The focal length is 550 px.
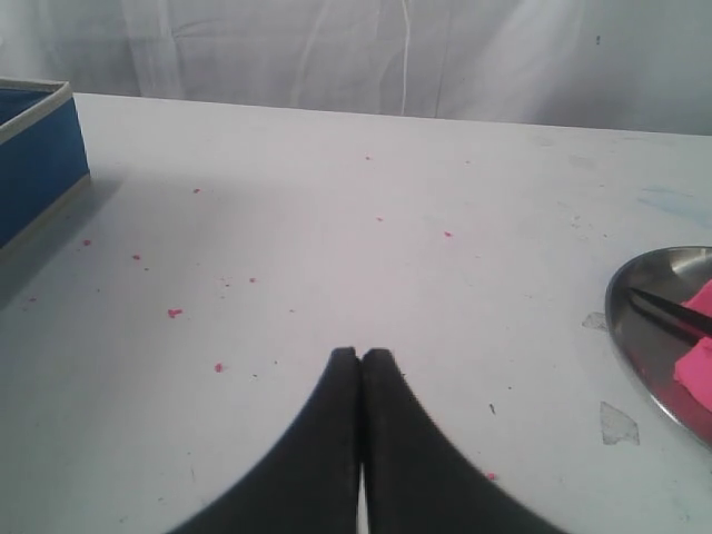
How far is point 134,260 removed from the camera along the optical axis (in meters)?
0.424

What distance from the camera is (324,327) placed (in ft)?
1.221

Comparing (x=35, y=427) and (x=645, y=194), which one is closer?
(x=35, y=427)

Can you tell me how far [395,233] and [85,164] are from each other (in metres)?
0.299

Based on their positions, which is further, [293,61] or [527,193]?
[293,61]

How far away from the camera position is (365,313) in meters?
0.386

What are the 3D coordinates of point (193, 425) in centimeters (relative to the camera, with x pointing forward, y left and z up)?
(30.4, 8.9, -10.1)

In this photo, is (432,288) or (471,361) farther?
(432,288)

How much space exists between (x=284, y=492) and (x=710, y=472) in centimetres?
31.8

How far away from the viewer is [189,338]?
35.8 cm

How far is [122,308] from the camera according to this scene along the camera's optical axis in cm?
37.9

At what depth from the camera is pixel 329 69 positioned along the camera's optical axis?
76.9 cm

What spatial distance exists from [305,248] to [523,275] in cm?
17.6

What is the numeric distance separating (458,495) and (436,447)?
0.49 inches

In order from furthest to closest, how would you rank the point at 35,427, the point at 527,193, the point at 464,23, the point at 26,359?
the point at 464,23, the point at 527,193, the point at 26,359, the point at 35,427

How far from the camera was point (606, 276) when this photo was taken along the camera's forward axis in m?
0.443

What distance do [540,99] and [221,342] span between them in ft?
1.992

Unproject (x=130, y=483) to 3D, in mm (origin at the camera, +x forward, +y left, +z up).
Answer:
(276, 112, -120)

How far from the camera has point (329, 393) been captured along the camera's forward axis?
9.4 centimetres

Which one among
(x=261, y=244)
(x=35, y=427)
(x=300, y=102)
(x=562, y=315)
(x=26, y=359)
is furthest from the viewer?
(x=300, y=102)

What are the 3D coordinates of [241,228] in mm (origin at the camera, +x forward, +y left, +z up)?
(468, 97, 12)

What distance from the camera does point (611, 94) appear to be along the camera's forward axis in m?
0.766

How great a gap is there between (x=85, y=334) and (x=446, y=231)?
0.965 feet
